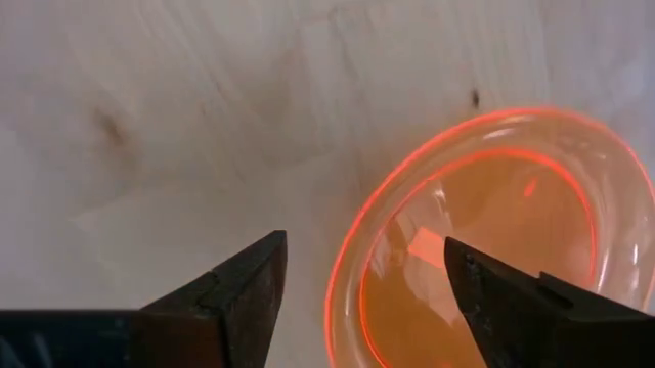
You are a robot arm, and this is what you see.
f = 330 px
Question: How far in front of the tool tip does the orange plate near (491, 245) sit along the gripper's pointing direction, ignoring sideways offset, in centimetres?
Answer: Roughly 3.3 cm

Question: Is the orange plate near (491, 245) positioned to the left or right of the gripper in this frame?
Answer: Right

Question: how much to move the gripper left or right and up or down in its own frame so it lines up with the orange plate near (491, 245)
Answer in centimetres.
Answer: Right: 6.3 cm / down: 2.2 cm

